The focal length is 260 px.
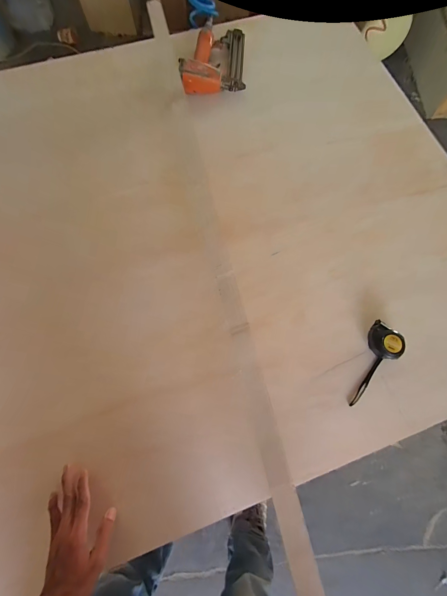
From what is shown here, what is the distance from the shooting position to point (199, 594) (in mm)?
863

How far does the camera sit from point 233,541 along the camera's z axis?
0.765m

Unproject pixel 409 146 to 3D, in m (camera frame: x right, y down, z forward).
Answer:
(0.462, -0.377, 0.655)

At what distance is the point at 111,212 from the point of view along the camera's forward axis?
679mm

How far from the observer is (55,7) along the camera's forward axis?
1.343 m

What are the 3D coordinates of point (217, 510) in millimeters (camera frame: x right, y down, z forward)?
(-10, 380, 471)

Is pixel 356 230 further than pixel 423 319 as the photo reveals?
Yes

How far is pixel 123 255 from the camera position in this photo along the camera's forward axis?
676mm

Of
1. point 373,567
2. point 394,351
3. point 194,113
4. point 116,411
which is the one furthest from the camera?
point 373,567

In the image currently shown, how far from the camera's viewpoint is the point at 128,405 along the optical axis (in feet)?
1.900

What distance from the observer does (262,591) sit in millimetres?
565

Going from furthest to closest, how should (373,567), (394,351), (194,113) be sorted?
1. (373,567)
2. (194,113)
3. (394,351)

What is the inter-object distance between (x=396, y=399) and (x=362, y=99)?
0.728 m

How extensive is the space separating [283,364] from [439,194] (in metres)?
0.560

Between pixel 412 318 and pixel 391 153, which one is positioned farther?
pixel 391 153

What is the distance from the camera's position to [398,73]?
4.496 feet

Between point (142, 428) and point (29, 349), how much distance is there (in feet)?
1.037

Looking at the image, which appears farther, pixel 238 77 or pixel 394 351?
pixel 238 77

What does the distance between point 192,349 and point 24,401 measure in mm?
388

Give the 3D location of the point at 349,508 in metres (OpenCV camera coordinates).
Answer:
(0.443, 0.738, 0.923)

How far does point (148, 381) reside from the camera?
1.950 feet

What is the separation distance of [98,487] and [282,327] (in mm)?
483

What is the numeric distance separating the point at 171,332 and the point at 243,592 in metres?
0.535
